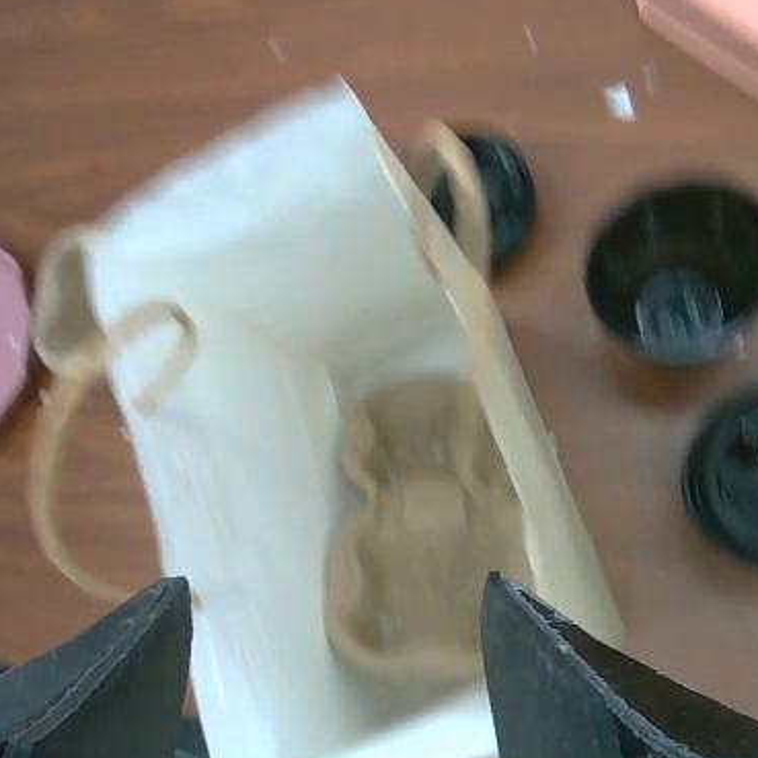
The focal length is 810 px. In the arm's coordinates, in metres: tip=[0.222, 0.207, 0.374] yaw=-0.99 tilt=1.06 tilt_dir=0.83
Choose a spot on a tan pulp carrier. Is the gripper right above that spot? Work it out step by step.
Tan pulp carrier: pixel (418, 535)
Spot straight below the gripper: (588, 603)
Gap right in the image ≈ -0.077 m
Gap up in the image ≈ 0.036 m
Image right, in the arm's axes = (cos(yaw), sin(yaw)) = (cos(-0.99), sin(-0.99)) = (0.549, -0.836)
Image up, in the arm's axes = (-sin(yaw), cos(yaw)) = (0.836, 0.549)
Move = gap right × image right + gap up × image up = -0.077 × (0.549, -0.836) + 0.036 × (0.836, 0.549) = (-0.012, 0.084) m
Goal = tip + move = (0.222, 0.207) + (-0.012, 0.084) = (0.210, 0.291) m
Length of the move = √((-0.012)² + 0.084²) = 0.085 m
Lined up (within 0.02 m)? 0.085 ≥ 0.02, so no
